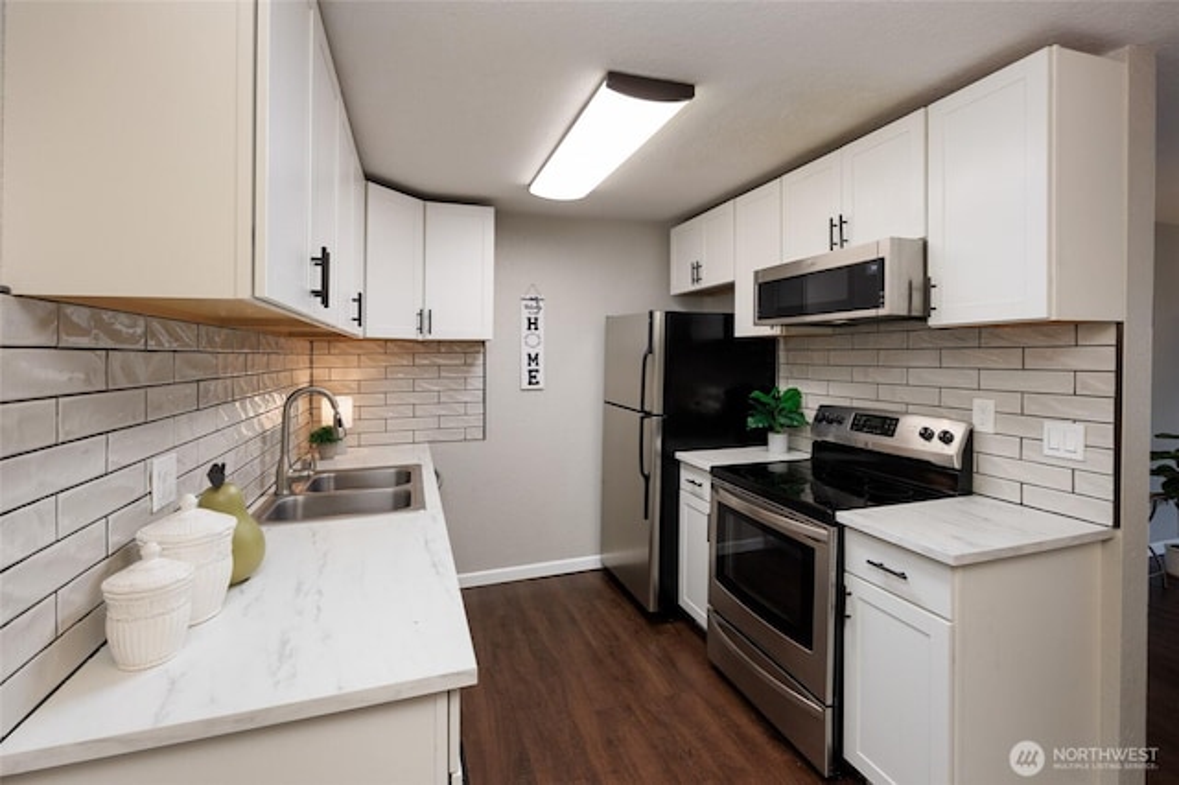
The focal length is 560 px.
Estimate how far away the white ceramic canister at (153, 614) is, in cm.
93.6
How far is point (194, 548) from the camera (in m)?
1.097
